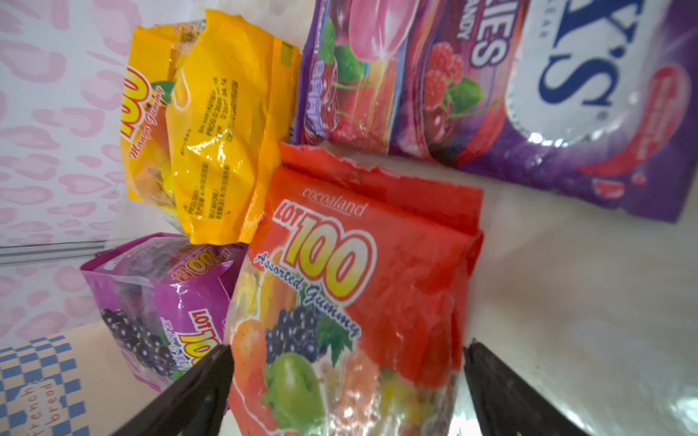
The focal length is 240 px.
the red snack packet seen at (345, 323) alignment move from the gripper's centerline: right: 0.001 meters, then up: 0.008 meters
TCP aim correction toward the yellow packet seen at (231, 109): left: 0.063 meters, then up: 0.077 meters
the purple packet seen at (161, 282) left/right of gripper: left
fingertips to the yellow packet seen at (231, 109) along approach axis: 0.087 meters
